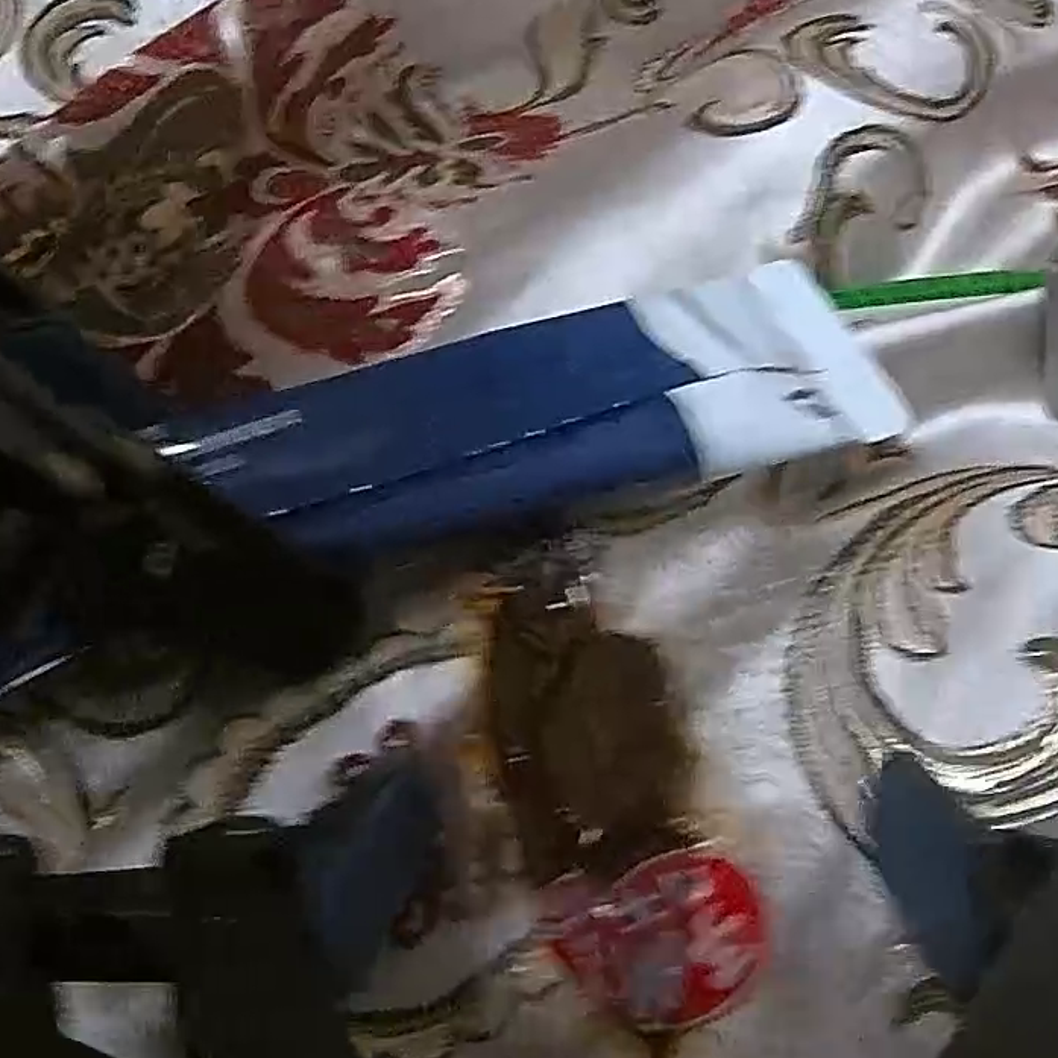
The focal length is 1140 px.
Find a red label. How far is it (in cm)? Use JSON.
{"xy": [668, 946], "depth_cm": 14.4}
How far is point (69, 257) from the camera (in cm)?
22.4
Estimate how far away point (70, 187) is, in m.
0.214
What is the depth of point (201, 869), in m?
0.083
